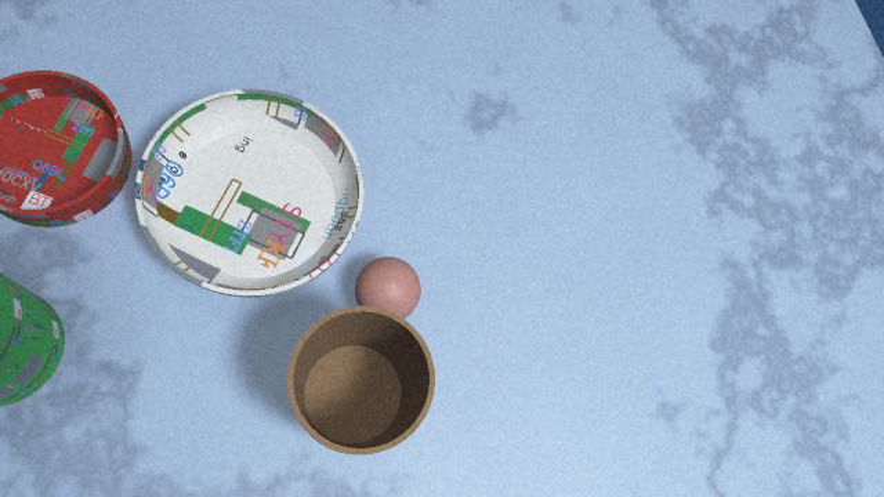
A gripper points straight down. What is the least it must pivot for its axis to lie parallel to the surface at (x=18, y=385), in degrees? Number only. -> 0
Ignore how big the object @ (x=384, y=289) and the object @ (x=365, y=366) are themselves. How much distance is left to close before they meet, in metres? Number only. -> 0.009
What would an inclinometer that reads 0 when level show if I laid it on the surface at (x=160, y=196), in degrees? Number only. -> 45
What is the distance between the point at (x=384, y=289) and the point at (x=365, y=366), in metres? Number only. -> 0.054
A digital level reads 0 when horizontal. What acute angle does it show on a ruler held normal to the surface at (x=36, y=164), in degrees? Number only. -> 90
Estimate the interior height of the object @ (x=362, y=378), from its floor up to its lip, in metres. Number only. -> 0.079
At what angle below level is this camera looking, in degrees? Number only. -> 70
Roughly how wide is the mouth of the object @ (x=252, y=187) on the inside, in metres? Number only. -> 0.126
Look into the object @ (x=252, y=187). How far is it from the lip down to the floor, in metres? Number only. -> 0.024
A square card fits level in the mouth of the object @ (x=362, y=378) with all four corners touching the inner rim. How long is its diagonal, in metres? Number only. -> 0.066
